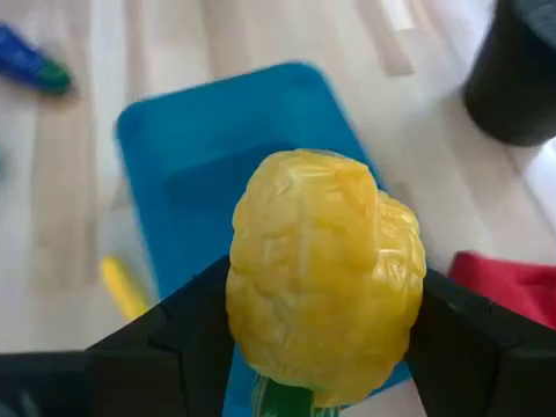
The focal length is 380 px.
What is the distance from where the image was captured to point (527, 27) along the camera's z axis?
0.218 m

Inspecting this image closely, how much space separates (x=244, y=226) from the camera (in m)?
0.085

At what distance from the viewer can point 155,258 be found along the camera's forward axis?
0.192 metres

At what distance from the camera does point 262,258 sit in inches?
3.13

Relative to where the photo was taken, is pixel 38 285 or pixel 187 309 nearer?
pixel 187 309

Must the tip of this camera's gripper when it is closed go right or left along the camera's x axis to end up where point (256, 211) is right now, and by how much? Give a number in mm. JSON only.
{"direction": "left", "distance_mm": 18}

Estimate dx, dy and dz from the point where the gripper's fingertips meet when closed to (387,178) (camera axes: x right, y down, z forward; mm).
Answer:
(69, -40, 174)

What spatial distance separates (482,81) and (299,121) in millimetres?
143

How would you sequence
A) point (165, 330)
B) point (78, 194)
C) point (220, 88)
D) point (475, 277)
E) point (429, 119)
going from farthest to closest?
point (429, 119)
point (78, 194)
point (220, 88)
point (475, 277)
point (165, 330)

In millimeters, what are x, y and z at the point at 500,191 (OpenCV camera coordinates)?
(170, -13, 282)

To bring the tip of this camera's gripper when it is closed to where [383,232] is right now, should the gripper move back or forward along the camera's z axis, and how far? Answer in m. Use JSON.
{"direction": "back", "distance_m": 0.027}

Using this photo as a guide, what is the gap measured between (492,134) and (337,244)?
28.3cm

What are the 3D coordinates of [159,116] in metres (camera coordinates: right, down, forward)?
(-0.071, -0.055, 0.228)

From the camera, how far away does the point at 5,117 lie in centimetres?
28.8

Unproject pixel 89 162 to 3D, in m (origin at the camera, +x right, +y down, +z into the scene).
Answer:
(-0.136, -0.033, 0.275)

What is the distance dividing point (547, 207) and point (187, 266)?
10.51 inches

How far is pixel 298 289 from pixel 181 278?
166 millimetres

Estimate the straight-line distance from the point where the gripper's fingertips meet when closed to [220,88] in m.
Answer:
0.159

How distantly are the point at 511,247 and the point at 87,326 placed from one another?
28.8 cm

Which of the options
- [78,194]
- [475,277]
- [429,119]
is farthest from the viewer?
[429,119]

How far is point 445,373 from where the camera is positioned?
0.245 feet

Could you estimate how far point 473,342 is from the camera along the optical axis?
0.065m

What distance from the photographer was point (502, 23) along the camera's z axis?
23.8cm

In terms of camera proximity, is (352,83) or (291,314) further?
(352,83)

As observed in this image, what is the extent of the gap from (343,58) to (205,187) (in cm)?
17.1

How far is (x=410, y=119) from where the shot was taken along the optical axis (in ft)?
1.004

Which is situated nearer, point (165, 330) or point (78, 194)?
point (165, 330)
